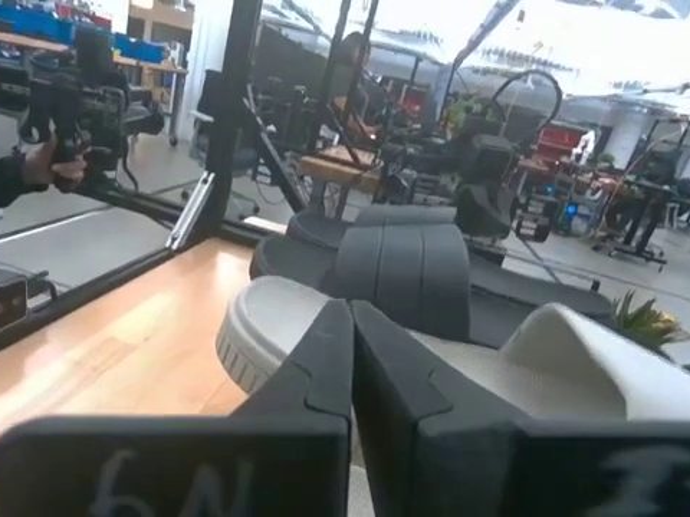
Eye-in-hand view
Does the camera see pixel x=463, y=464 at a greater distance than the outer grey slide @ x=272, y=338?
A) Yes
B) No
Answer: B
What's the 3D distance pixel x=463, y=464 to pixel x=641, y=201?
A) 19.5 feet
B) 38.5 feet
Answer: A
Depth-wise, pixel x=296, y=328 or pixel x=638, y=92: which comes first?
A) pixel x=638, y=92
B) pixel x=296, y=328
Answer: B
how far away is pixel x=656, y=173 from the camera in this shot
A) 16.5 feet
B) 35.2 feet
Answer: A
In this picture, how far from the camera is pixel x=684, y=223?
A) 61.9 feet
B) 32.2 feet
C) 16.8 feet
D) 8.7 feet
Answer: C
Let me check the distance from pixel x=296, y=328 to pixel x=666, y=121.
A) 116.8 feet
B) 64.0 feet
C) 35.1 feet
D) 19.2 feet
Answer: D
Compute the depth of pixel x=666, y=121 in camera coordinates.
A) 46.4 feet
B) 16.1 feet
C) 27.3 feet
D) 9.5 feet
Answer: B
